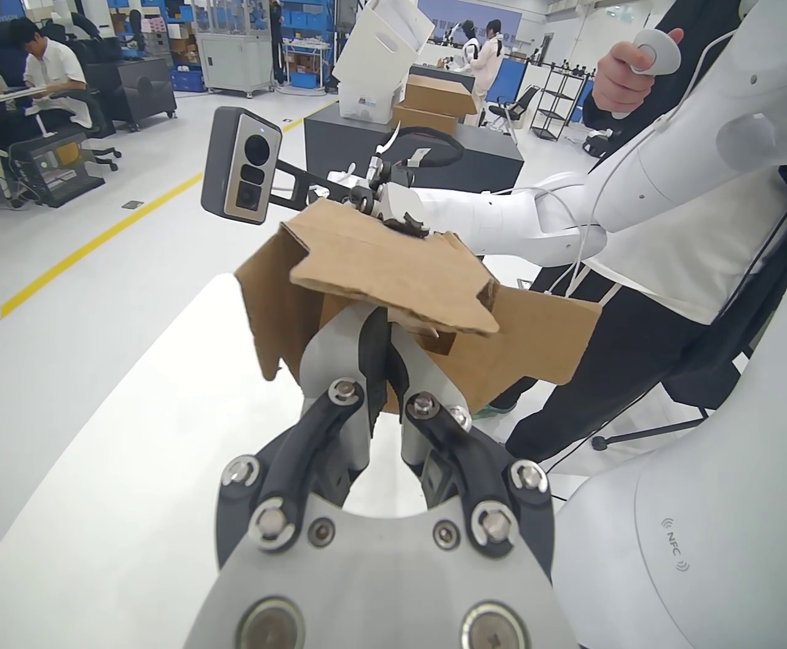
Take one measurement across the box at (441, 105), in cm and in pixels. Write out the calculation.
Actual size ≈ 23.7 cm
Edge pixels: (403, 99), (475, 111)
Size in the image = √((475 - 403)² + (111 - 99)²) = 73 px
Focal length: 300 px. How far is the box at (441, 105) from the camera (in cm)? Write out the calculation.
Distance = focal length · actual size / size in the image = 300 · 23.7 / 73 = 97.4 cm
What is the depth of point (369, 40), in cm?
84.2
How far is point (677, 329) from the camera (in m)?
0.497
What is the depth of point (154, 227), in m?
1.940
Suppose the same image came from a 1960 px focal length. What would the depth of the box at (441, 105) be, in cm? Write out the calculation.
Distance = focal length · actual size / size in the image = 1960 · 23.7 / 73 = 636.3 cm
